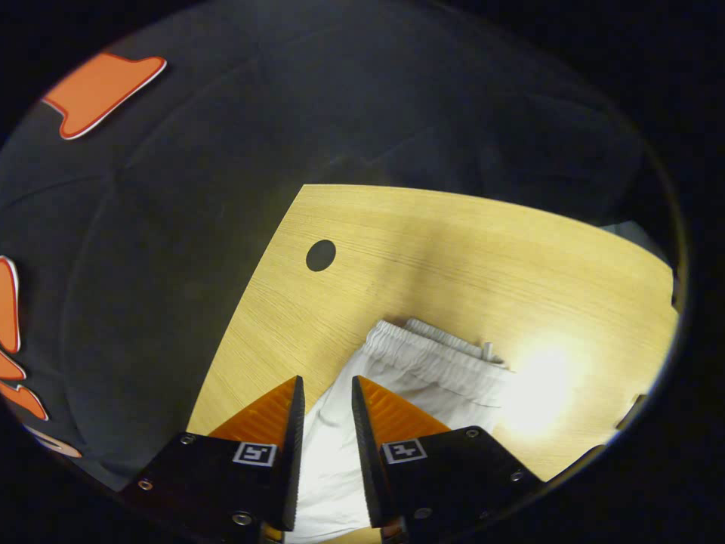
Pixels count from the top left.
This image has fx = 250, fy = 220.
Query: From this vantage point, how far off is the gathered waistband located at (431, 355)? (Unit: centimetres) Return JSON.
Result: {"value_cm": 21.9}
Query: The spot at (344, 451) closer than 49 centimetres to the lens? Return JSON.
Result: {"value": true}
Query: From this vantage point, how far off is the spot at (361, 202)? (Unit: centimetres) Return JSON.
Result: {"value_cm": 38.9}
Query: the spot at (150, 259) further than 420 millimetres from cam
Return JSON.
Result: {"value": false}
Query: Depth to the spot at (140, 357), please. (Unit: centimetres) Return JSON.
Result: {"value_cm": 21.8}
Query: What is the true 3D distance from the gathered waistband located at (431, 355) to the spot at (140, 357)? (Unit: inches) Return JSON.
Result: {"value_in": 15.5}
